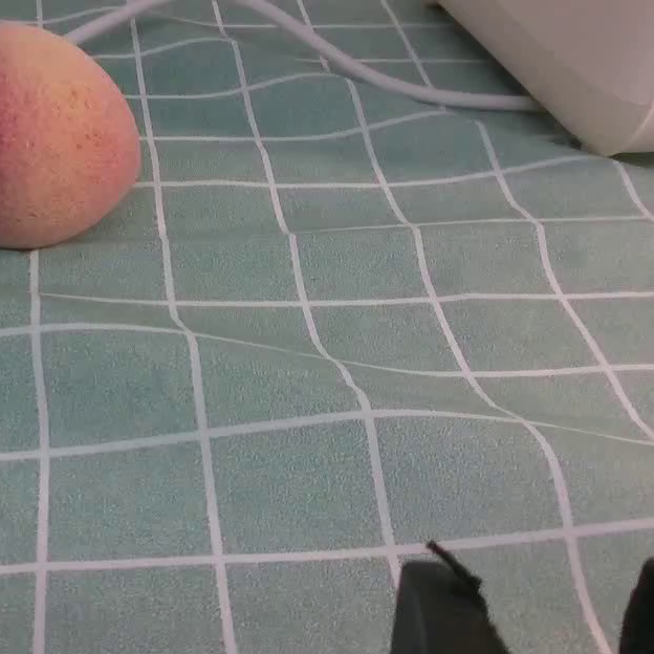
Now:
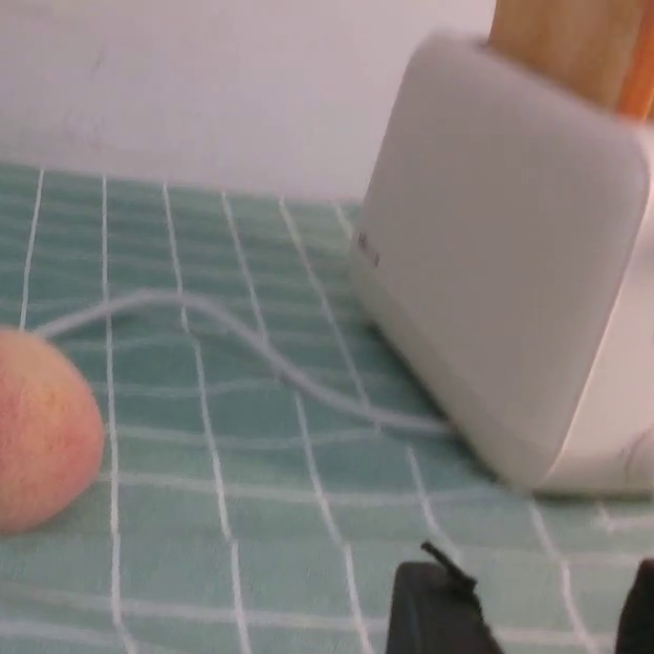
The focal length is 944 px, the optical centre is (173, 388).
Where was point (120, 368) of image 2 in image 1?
[151, 75]
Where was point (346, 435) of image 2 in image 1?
[407, 119]
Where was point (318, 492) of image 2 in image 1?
[380, 178]
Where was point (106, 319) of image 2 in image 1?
[130, 22]
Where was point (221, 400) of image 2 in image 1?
[267, 96]
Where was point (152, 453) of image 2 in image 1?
[196, 156]
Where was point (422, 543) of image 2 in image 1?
[498, 216]
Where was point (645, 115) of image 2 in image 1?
out of view
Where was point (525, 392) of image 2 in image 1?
[611, 35]
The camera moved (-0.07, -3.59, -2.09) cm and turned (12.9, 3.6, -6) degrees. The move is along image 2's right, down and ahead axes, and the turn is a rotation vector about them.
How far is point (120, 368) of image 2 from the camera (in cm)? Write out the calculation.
Match in image 1: (151, 75)
Lens distortion: small
Corrected for the turn = (151, 75) rotated by (-12.9, -3.6, 6) degrees = (114, 294)
Parallax in y = 294 − 368 = -74 px
Pixels from centre = 294 − 388 = -94 px
Depth = (focal length × move down − pixels from centre × move ahead) ÷ parallax = (944 × (-3.59) − (-94) × (-2.09)) ÷ (-74) = (-3388.96 − 196.46) ÷ (-74) = -3585.42 ÷ (-74) = 48.5 cm
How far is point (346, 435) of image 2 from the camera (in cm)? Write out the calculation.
Match in image 1: (407, 119)
Lens distortion: small
Corrected for the turn = (407, 119) rotated by (-12.9, -3.6, 6) degrees = (353, 362)
Parallax in y = 362 − 435 = -73 px
Pixels from centre = 362 − 388 = -26 px
Depth = (focal length × move down − pixels from centre × move ahead) ÷ parallax = (944 × (-3.59) − (-26) × (-2.09)) ÷ (-73) = (-3388.96 − 54.34) ÷ (-73) = -3443.3 ÷ (-73) = 47.2 cm
